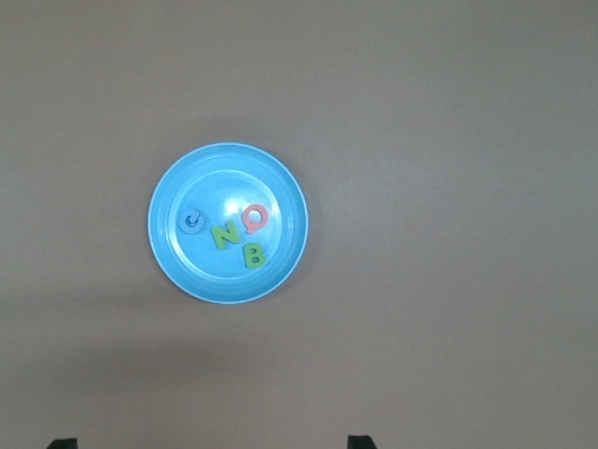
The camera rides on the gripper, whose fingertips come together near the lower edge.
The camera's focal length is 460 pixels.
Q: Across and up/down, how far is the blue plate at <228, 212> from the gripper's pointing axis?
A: Left by 3 millimeters, up by 94 millimeters
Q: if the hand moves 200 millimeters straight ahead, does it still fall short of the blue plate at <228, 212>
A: Yes
